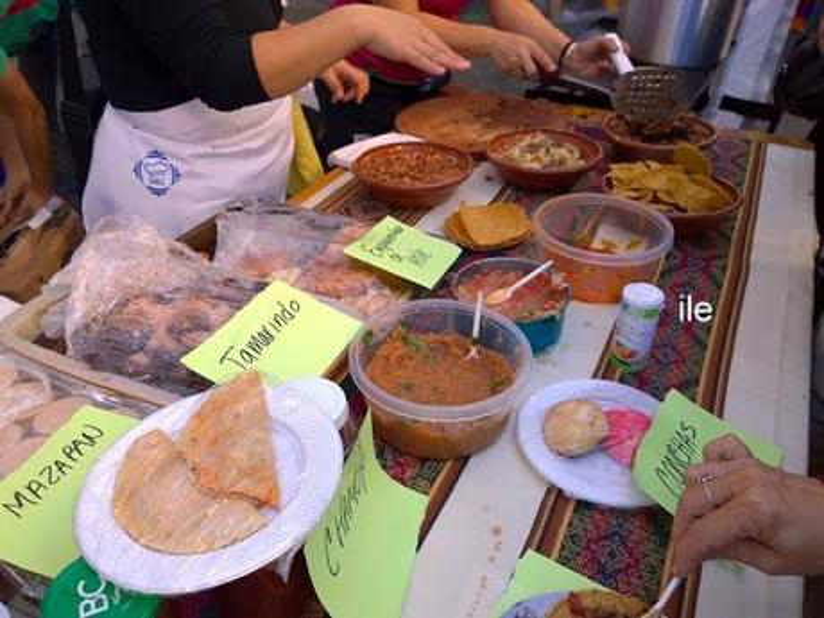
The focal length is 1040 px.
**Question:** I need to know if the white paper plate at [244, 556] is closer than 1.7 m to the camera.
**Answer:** Yes.

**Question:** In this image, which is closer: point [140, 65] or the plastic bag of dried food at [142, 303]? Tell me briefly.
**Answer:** The plastic bag of dried food at [142, 303] is nearer the lens.

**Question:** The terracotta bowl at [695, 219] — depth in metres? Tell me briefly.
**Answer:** 1.49 m, roughly.

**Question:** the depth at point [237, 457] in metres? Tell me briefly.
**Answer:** Depth: 0.97 m.

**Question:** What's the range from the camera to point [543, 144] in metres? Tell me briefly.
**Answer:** Around 1.68 m.

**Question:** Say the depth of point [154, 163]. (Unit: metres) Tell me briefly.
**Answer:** Maybe 1.58 m.

